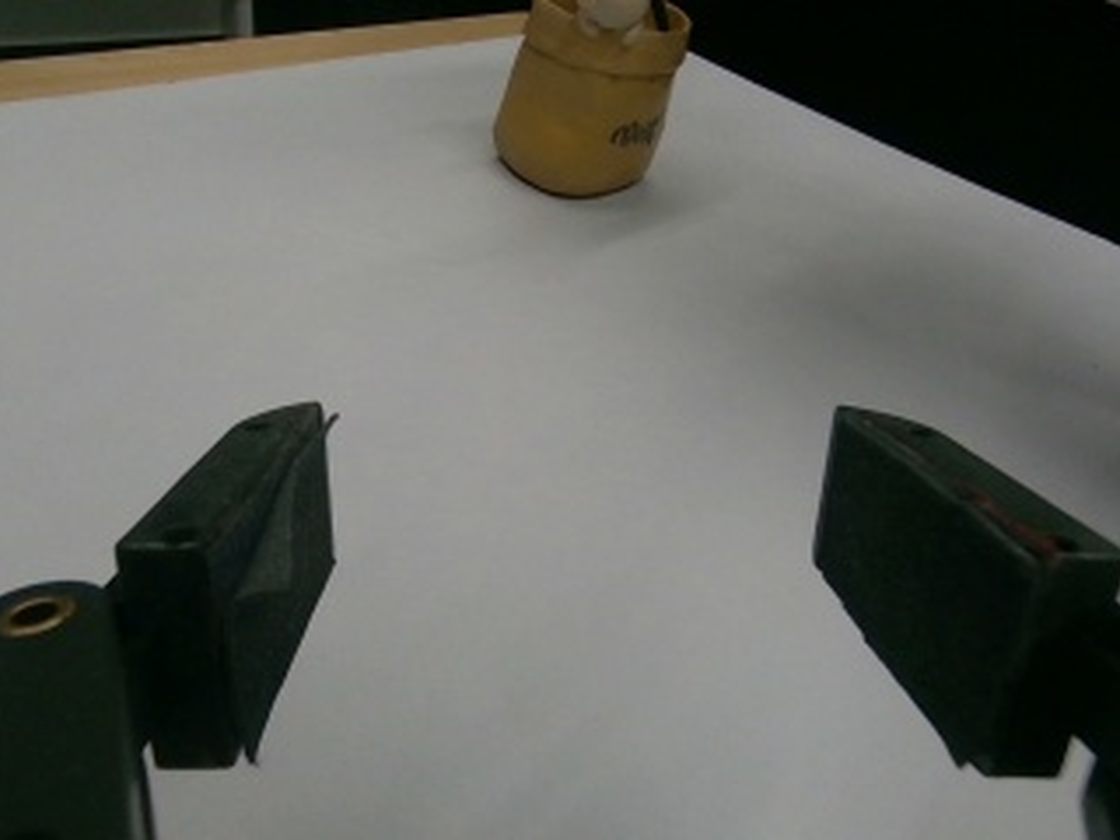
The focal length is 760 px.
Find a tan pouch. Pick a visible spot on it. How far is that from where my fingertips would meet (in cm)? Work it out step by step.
Where the fingertips would meet: pixel (565, 471), depth ≈ 11.4 cm
Tan pouch: pixel (579, 120), depth ≈ 34.6 cm
Ahead = object depth - fingertip depth = 34.6 - 11.4 = 23.2 cm
Right of the fingertips ≈ 2.6 cm
Down from the fingertips ≈ -14.4 cm
Distance = sqrt(ahead^2 + right^2 + down^2) = sqrt(23.2^2 + 2.6^2 + (-14.4)^2) = 27.4 cm
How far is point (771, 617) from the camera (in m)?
0.211
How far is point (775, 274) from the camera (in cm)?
35.8
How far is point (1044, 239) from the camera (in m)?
0.447
